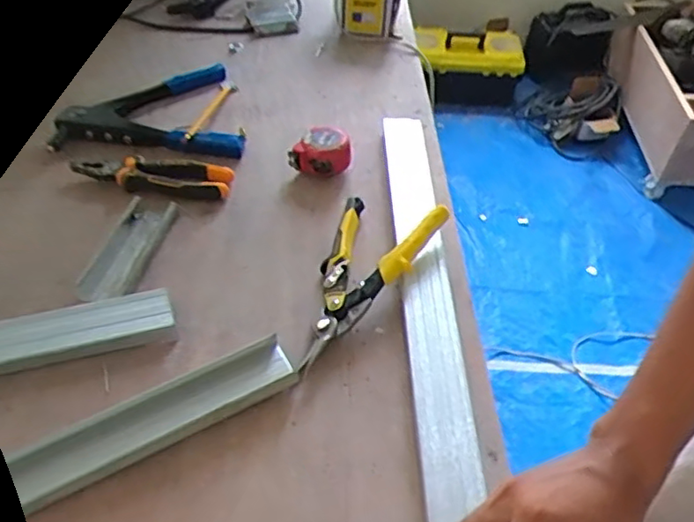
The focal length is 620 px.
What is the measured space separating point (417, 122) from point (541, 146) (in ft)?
4.77

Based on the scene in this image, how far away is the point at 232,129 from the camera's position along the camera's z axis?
2.831 ft

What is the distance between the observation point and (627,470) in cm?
38.7

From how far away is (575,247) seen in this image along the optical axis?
1.77 meters

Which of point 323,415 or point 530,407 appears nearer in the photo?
point 323,415

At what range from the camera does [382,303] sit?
64.1 centimetres

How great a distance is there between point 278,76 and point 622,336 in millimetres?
1100

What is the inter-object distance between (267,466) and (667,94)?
1.93 metres

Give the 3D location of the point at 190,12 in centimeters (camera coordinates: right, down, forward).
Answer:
(-29.6, -47.0, 117.3)

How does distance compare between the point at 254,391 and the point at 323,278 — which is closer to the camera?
the point at 254,391

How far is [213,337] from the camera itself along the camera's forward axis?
2.024 feet

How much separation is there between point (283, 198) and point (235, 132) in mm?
147

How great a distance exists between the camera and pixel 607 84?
2.15 m

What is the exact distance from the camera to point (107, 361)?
0.58m

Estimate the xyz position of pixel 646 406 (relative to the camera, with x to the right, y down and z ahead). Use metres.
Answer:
(0.187, 0.091, 0.388)

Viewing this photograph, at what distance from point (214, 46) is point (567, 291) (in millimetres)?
1105

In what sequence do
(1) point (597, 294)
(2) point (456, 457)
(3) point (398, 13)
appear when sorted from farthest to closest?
(1) point (597, 294)
(3) point (398, 13)
(2) point (456, 457)

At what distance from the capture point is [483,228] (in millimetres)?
1841

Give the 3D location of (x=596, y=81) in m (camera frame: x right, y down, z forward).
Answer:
(0.875, -0.628, 2.170)

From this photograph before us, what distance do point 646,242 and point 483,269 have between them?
50.0cm

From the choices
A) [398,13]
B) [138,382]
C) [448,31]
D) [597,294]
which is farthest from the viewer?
[448,31]

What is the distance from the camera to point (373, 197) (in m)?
0.77
